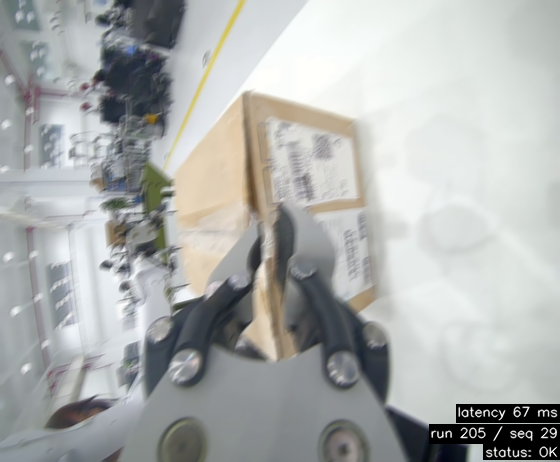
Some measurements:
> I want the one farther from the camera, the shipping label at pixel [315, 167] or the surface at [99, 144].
the surface at [99, 144]
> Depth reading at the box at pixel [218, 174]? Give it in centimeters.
22.6 cm
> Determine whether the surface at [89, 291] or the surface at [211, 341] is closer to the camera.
the surface at [211, 341]
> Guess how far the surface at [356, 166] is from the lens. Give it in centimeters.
26.2 cm
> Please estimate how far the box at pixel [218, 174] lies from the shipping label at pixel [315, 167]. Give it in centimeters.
10.5 cm
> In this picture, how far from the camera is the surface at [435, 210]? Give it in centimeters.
20.2 cm
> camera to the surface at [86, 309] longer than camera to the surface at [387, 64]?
yep
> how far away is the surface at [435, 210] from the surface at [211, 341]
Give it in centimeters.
23.7 cm
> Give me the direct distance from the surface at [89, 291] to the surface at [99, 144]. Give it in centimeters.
379.9 cm
